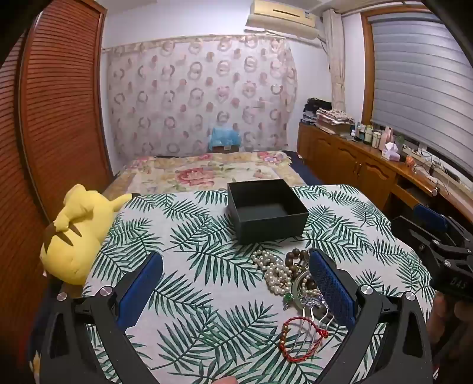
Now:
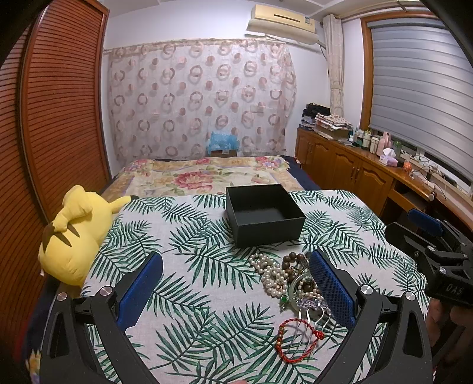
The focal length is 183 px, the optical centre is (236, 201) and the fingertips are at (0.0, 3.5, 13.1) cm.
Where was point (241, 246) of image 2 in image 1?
[244, 243]
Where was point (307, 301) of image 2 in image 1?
[311, 299]
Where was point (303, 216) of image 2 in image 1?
[306, 211]
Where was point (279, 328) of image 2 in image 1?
[283, 327]
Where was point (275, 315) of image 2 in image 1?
[279, 313]
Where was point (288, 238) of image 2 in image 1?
[291, 234]
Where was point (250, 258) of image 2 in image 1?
[253, 255]
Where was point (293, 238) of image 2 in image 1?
[296, 234]
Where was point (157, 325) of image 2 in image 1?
[159, 324]
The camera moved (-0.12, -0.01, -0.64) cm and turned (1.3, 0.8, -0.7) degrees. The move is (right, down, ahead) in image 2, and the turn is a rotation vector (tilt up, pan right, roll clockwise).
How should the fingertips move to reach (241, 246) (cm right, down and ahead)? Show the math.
In image 1: (244, 243)
Lens distortion: small
Without the rotation = (244, 243) rotated by (-1.3, -0.8, 0.7) degrees = (241, 247)
Shift in y = 247 - 246 = 1 px, too small to triangulate
Depth by eye ≈ 31.9 cm
Right of the camera ≈ 1.0 cm
Down from the camera ≈ 8.2 cm
From the fingertips = (right, down, depth) - fingertips = (1.0, 8.2, 31.9) - (0.0, 3.5, 13.1) = (1.0, 4.7, 18.8) cm
Between the fingers? no
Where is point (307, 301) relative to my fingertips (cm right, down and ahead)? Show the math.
In image 1: (311, 299)
Lens distortion: too large to triangulate
Depth by eye ≈ 21.5 cm
Right of the camera ≈ 10.0 cm
Down from the camera ≈ 14.2 cm
From the fingertips = (right, down, depth) - fingertips = (10.0, 14.2, 21.5) - (0.0, 3.5, 13.1) = (10.0, 10.7, 8.4) cm
Between the fingers? no
